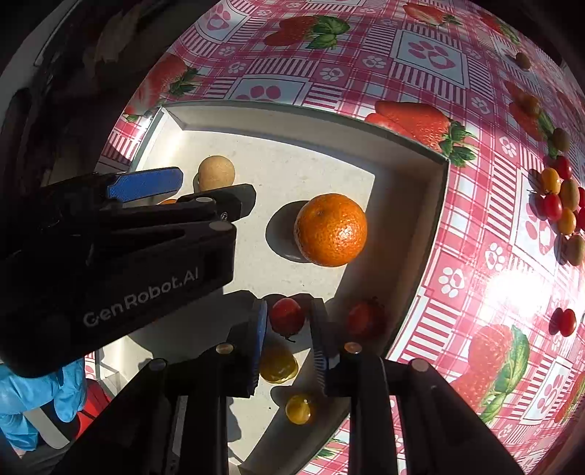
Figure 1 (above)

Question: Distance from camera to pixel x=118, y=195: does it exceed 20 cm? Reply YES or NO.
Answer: NO

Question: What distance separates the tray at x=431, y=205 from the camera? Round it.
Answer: I'd estimate 10 cm.

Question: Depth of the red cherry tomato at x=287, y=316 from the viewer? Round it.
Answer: Around 12 cm.

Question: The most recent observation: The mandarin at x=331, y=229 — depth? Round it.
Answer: Looks like 10 cm.

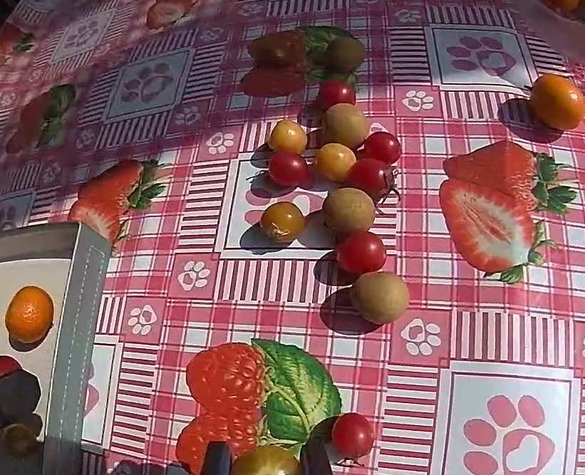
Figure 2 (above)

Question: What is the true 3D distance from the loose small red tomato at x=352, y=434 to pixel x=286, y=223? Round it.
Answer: They're about 11 cm apart.

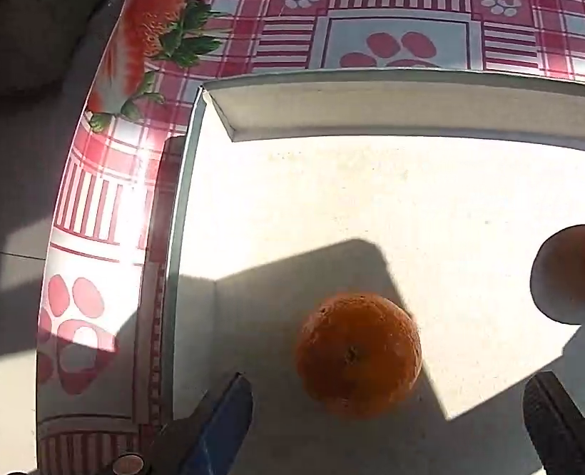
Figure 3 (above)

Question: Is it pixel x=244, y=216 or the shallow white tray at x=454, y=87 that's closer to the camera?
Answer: The shallow white tray at x=454, y=87 is nearer.

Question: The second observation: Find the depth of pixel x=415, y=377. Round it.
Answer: 20 cm or so.

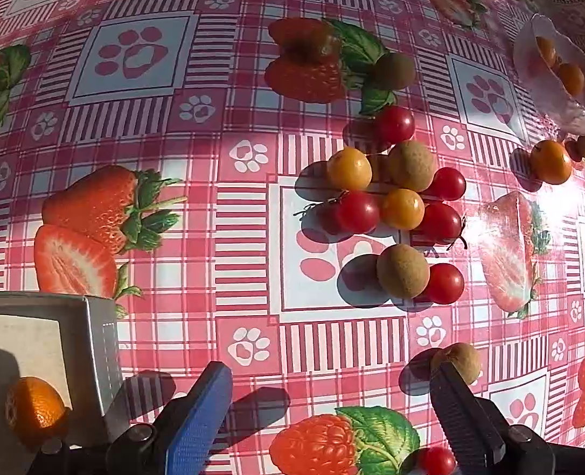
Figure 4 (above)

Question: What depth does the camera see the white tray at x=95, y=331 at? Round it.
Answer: 11 cm or so.

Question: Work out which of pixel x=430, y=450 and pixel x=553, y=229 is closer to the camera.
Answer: Should be pixel x=430, y=450.

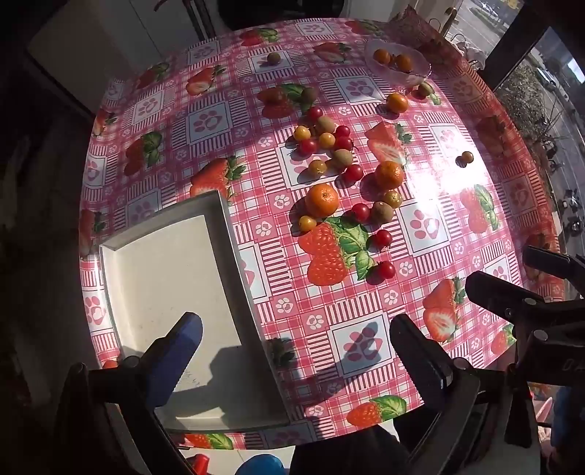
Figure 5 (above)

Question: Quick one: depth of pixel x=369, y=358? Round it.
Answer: Roughly 25 cm.

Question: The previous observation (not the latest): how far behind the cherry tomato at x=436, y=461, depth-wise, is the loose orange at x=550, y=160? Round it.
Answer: 4 cm.

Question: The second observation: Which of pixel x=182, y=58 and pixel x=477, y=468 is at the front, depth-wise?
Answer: It's pixel x=477, y=468.

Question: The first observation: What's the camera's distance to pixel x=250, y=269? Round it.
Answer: It's roughly 14 cm from the lens.

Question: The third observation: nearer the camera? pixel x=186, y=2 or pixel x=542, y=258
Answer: Pixel x=542, y=258 is the nearer one.

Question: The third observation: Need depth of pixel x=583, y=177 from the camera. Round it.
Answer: About 15 cm.

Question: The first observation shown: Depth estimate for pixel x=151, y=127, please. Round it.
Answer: Depth: 14 cm.

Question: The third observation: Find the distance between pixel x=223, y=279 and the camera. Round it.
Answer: Estimated at 17 cm.

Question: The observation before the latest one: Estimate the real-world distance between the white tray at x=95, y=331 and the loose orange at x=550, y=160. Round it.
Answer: Around 29 cm.

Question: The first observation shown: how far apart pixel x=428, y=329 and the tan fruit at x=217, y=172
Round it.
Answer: Looks like 17 cm.

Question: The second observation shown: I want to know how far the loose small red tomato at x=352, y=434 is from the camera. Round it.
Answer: I'd say 18 cm.

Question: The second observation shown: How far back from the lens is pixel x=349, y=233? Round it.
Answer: Somewhere near 23 cm.

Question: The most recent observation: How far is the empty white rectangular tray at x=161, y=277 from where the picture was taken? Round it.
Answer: I'd say 27 cm.

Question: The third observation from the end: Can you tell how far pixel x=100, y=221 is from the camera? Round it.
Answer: Approximately 17 cm.

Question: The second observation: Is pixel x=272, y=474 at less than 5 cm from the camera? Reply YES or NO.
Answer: NO

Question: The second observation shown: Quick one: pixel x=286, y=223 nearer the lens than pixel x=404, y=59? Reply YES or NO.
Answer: YES

